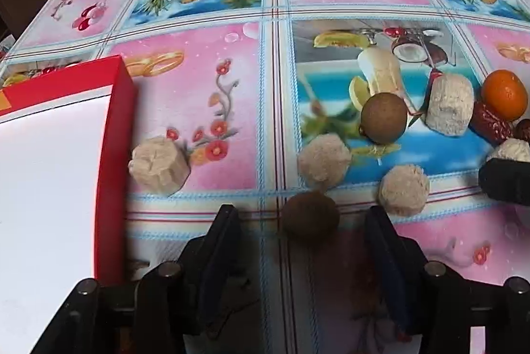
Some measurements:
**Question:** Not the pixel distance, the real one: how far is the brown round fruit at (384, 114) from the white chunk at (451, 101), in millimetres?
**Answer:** 38 mm.

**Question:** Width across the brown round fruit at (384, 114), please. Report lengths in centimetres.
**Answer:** 2.2 cm.

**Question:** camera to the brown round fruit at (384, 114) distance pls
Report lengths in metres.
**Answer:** 0.130 m.

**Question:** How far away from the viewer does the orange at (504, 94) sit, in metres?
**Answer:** 0.137 m.

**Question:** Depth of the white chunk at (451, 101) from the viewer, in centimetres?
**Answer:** 13.4 cm.

